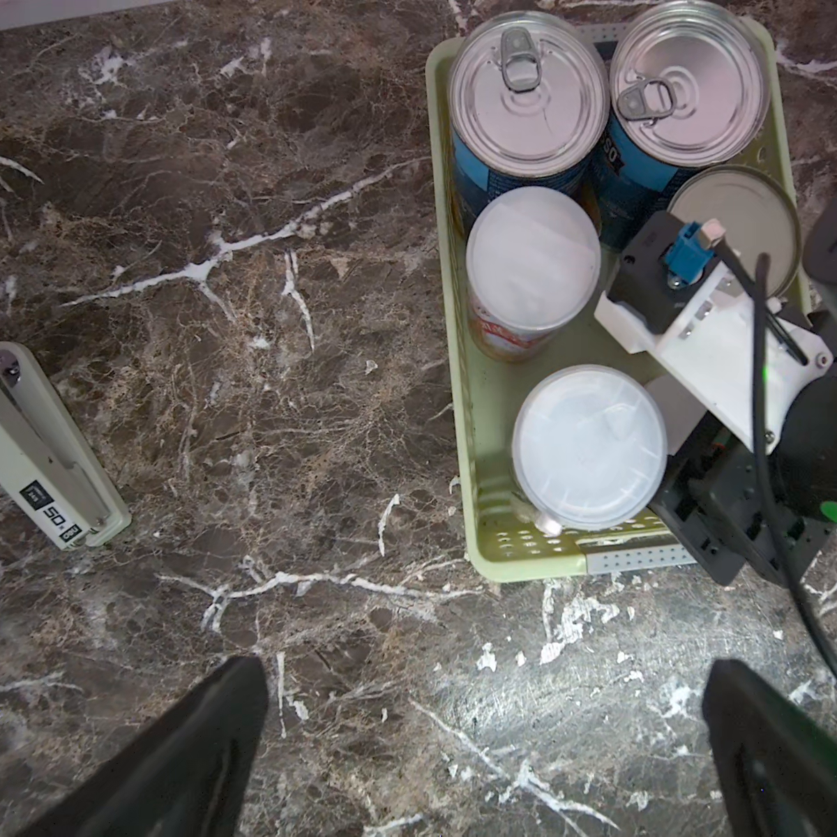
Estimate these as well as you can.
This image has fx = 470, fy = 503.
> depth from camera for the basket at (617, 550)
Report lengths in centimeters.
25.9 cm.
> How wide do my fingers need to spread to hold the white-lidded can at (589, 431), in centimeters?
6.6 cm.
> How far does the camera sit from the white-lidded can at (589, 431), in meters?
0.202 m.
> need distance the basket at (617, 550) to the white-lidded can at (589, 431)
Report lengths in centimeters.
8.9 cm.
